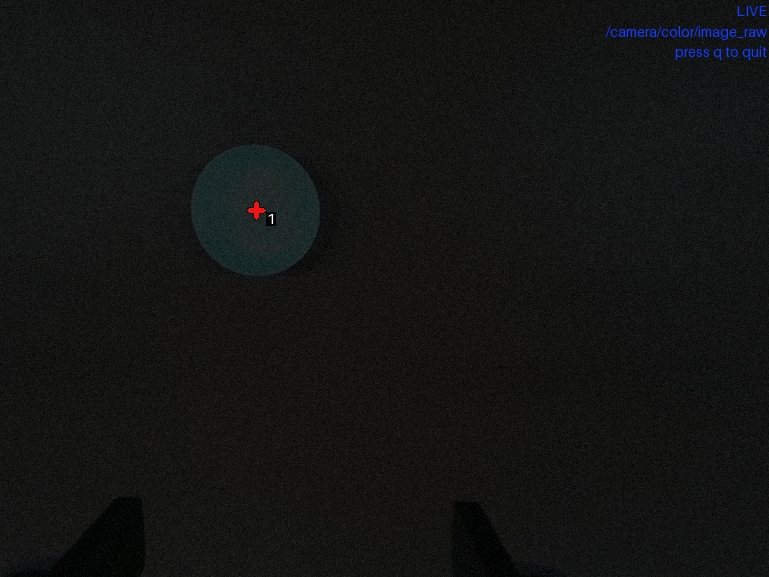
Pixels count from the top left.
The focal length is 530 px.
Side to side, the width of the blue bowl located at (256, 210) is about 121 mm.
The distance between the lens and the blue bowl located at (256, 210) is 526 mm.
